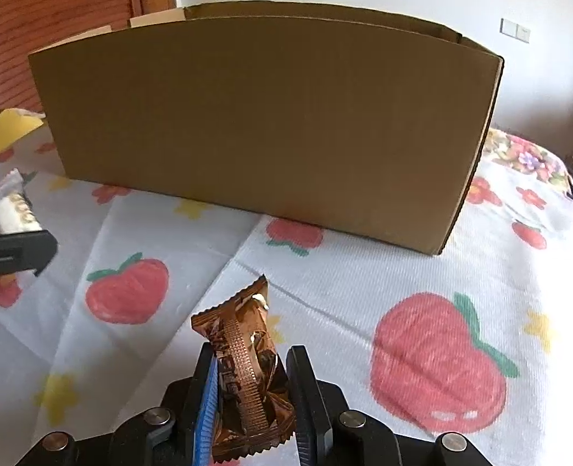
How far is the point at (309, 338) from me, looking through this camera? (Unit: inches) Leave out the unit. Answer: 5.7
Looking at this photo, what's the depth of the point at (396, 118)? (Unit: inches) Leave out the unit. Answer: 5.7
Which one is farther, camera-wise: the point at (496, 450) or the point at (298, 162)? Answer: point at (298, 162)
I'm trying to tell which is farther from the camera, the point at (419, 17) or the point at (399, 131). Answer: point at (419, 17)
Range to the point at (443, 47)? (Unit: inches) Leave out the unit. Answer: 4.6
